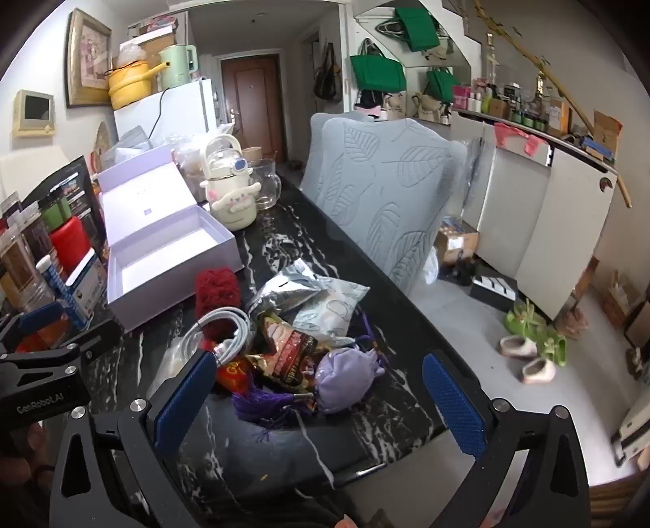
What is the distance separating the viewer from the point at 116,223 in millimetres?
410

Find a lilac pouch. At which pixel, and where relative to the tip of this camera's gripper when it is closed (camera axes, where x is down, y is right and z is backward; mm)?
[345, 376], offset (41, 19, -55)

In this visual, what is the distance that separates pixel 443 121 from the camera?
190.3 cm

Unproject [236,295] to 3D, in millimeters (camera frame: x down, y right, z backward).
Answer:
(20, -89, -255)

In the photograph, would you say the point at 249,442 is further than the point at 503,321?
No

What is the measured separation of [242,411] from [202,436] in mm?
53

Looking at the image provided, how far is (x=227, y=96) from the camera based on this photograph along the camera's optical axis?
9.477 feet

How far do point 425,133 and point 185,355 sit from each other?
526 mm

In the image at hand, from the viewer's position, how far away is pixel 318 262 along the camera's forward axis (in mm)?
393

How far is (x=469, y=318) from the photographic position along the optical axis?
3.857 feet

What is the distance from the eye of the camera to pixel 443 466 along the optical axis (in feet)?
2.036

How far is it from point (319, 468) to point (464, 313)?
4.304 ft

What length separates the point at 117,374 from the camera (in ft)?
0.751

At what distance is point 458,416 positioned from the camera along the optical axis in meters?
0.069

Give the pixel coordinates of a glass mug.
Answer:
[268, 183]

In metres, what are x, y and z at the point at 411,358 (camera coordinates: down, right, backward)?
(0.088, 0.100, -0.249)

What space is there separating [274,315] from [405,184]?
32.8cm

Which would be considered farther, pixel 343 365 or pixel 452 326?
pixel 452 326

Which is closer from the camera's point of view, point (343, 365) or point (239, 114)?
point (343, 365)

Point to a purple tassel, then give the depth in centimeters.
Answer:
(264, 402), 18.6 centimeters
